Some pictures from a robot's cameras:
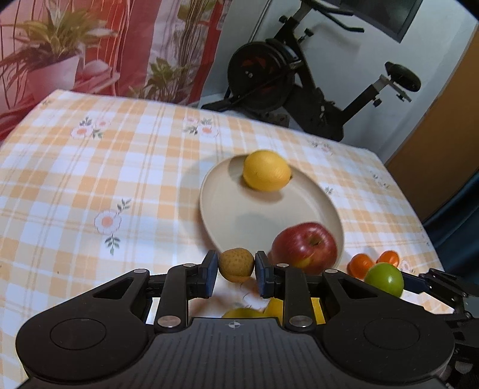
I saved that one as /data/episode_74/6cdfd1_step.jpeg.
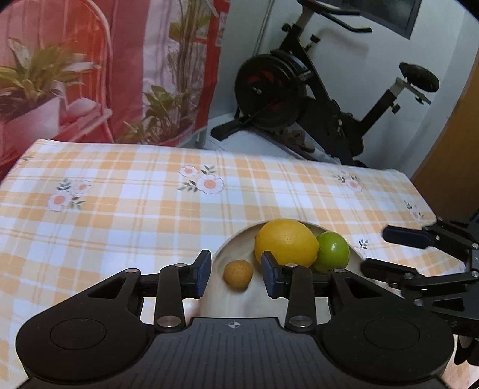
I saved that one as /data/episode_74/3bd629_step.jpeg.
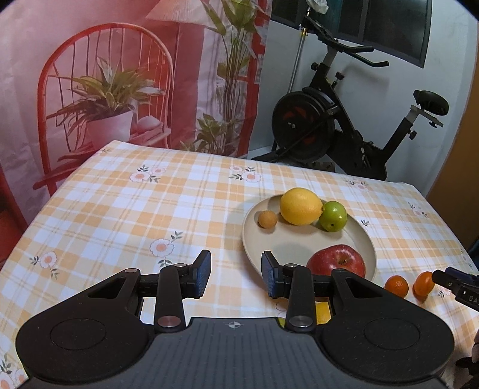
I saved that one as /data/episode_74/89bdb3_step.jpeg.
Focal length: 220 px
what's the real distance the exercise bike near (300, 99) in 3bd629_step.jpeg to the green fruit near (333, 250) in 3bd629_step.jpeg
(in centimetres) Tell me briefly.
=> Just about 108.3 cm.
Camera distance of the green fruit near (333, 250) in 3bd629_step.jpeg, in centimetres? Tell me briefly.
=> 21.2 cm.
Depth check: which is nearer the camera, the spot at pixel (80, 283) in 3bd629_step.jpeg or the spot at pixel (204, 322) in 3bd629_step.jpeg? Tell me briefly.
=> Pretty sure it's the spot at pixel (204, 322) in 3bd629_step.jpeg.
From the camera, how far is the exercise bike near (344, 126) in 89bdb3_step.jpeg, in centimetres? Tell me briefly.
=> Its depth is about 112.7 cm.
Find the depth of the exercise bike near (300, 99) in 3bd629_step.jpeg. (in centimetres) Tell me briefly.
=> The exercise bike near (300, 99) in 3bd629_step.jpeg sits about 107.5 cm away.
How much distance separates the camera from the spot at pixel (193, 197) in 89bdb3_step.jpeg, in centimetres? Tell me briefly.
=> Roughly 36.4 cm.
